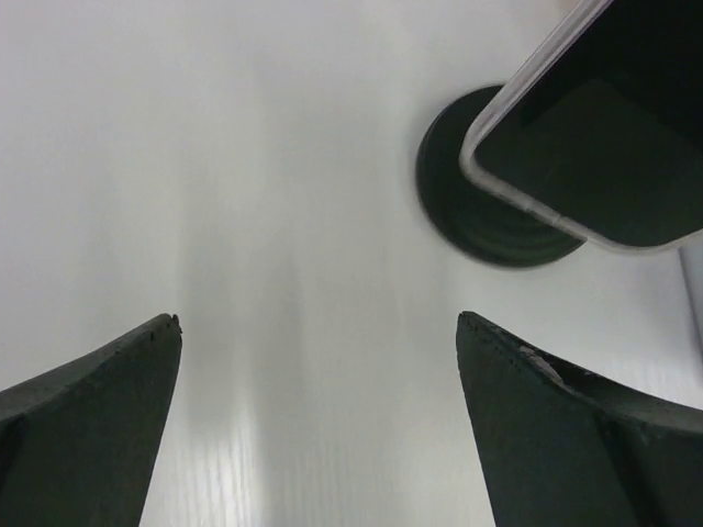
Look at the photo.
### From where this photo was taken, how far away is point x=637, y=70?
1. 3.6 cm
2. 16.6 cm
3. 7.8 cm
2

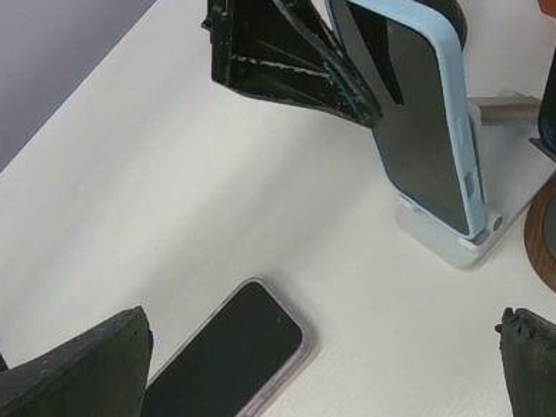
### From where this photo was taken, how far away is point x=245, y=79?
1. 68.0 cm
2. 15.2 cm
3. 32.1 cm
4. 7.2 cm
3

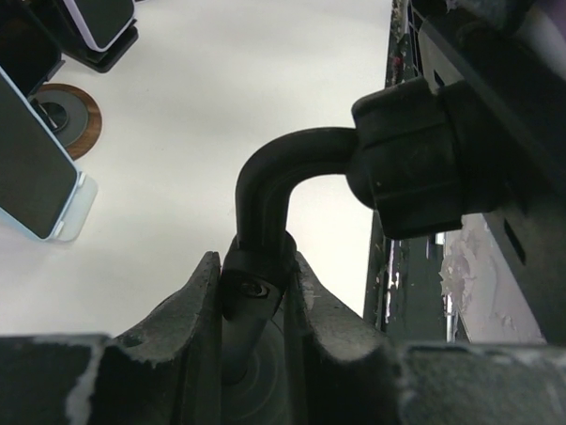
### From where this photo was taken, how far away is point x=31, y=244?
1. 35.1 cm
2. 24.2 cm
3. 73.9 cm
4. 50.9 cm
1

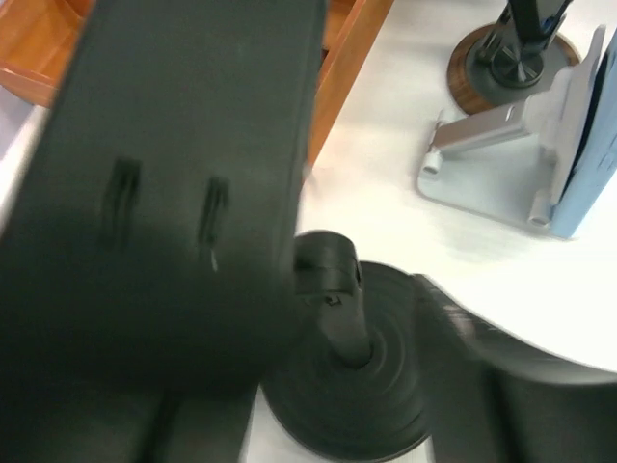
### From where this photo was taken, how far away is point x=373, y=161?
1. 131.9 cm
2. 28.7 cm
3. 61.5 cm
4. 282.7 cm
2

